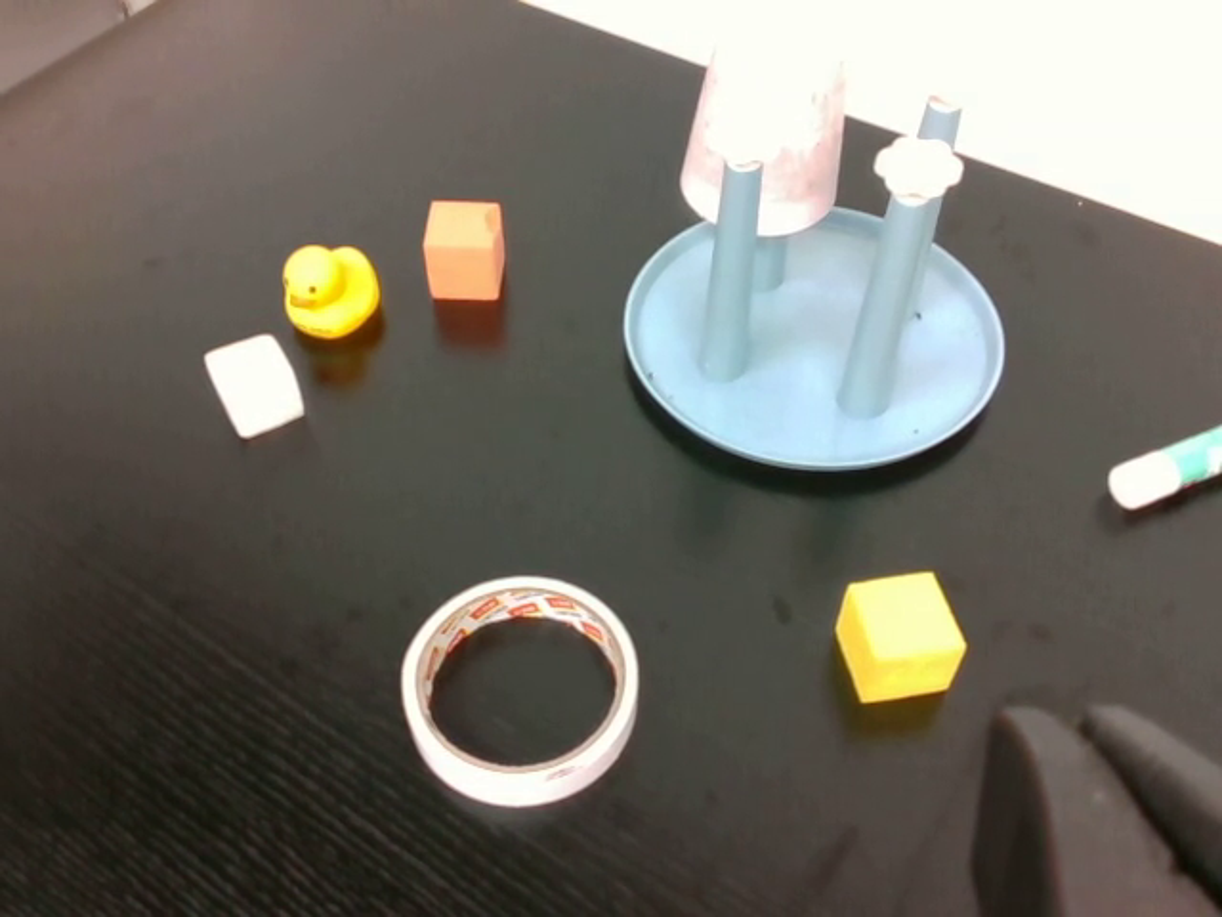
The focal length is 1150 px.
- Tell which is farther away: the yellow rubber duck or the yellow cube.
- the yellow rubber duck
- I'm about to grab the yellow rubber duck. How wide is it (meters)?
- 0.048 m
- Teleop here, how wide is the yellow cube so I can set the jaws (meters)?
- 0.047 m
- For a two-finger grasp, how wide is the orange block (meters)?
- 0.042 m
